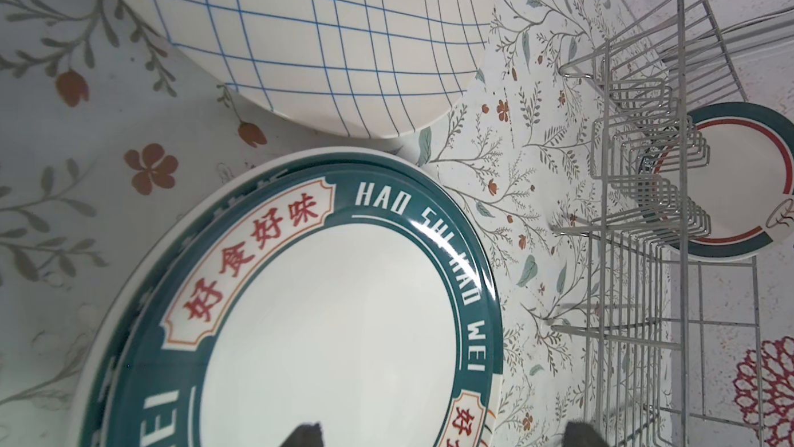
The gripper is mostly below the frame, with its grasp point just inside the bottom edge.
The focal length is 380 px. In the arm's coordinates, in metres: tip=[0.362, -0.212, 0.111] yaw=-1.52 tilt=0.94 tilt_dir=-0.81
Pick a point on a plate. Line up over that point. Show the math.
Plate: pixel (321, 309)
Spot straight below the gripper: (281, 367)
Gap right in the image: about 0.017 m
Gap up in the image: about 0.021 m
Image right, in the arm's axes = (cos(yaw), sin(yaw)) = (cos(-1.52), sin(-1.52)) = (0.051, -0.999)
Image up, in the arm's axes = (-sin(yaw), cos(yaw)) = (0.999, 0.051)
Move = gap right * image right + gap up * image up = 0.017 * (0.051, -0.999) + 0.021 * (0.999, 0.051) = (0.022, -0.016) m
Goal = tip + move = (0.362, -0.212) + (0.022, -0.016) = (0.384, -0.228) m
Length of the move = sqrt(0.022^2 + (-0.016)^2) = 0.027 m
Already lined up (within 0.02 m)? 0.027 >= 0.02, so no
